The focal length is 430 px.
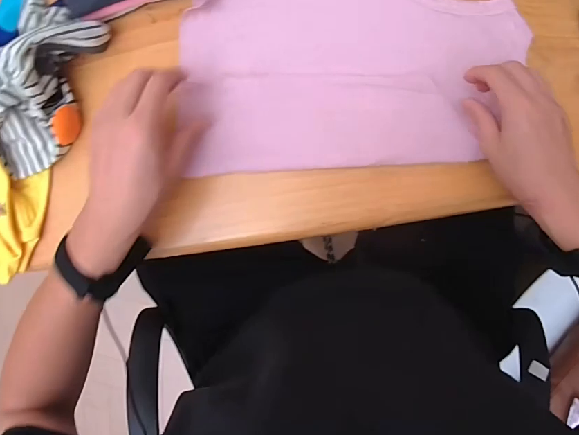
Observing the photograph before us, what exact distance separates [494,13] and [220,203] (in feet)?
1.198

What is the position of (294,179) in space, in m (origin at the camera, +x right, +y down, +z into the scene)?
(0.005, -0.038, 0.424)

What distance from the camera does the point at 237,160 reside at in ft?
1.383

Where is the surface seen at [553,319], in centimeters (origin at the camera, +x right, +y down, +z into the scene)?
(53.9, 21.9, 74.1)

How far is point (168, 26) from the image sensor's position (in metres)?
0.440

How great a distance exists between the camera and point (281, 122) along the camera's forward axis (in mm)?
414

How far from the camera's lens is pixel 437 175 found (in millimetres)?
421

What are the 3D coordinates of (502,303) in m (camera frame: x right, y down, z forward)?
(0.290, 0.121, 0.526)

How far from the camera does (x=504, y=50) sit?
0.400m

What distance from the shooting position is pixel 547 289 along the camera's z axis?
780 millimetres

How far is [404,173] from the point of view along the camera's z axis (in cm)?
42.0

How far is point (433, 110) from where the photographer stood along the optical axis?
0.406 metres

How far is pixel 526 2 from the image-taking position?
40.8 centimetres
